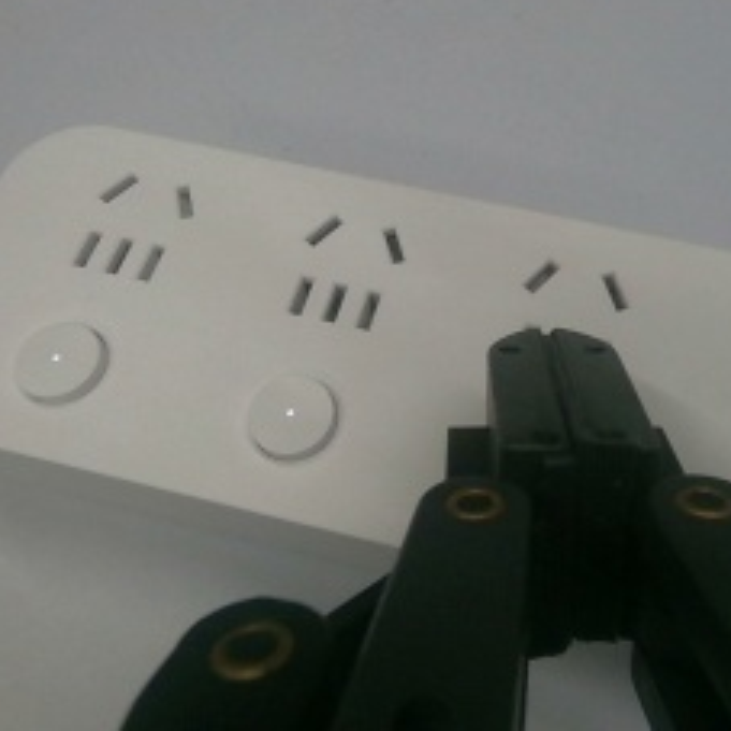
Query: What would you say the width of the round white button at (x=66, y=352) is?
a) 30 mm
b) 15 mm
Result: b
